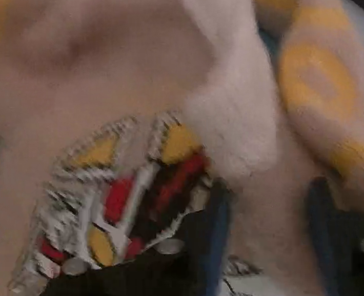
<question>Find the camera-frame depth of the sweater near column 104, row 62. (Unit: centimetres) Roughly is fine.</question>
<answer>Approx. 19 centimetres.</answer>
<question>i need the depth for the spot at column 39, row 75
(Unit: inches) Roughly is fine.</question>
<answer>Approx. 8 inches.</answer>
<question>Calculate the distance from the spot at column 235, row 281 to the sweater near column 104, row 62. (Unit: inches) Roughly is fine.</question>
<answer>Approx. 6 inches.</answer>
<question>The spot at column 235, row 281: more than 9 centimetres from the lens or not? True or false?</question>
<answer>True.</answer>
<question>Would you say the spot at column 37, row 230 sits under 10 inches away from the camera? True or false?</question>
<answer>True.</answer>
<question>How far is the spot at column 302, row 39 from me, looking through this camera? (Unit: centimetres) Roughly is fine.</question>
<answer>Approx. 14 centimetres.</answer>
